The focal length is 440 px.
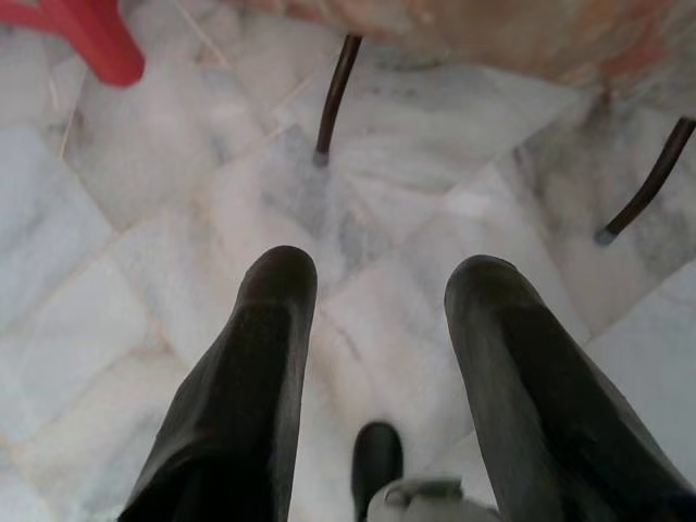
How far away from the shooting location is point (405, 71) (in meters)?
0.78

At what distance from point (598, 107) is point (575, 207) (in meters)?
0.21

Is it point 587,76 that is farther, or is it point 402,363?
point 402,363

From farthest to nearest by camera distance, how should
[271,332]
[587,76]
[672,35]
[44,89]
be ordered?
[44,89] > [587,76] > [672,35] > [271,332]

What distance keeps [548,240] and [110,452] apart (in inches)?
28.84

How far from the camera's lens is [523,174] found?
736 millimetres

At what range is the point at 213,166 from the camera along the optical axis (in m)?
0.72

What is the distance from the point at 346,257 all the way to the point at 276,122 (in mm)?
259

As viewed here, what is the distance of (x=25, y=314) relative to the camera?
0.66 metres

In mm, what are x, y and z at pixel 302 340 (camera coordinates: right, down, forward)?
(-9, 15, 83)

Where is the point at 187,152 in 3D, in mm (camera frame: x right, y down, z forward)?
(-271, -174, 721)

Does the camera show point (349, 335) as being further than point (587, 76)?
Yes

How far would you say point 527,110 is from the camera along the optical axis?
0.77 m

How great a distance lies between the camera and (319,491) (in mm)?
612

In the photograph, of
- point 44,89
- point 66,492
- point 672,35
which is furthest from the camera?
point 44,89

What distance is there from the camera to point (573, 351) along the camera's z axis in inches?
2.63

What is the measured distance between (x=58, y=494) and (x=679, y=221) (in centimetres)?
103.2

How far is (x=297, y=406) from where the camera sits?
3.02 inches

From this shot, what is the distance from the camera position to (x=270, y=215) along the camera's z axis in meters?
0.70

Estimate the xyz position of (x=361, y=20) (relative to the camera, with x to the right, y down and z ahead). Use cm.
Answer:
(0.9, -25.6, 47.1)

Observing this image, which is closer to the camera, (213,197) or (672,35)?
(672,35)

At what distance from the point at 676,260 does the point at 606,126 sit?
0.26 meters

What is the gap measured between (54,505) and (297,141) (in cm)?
63.8
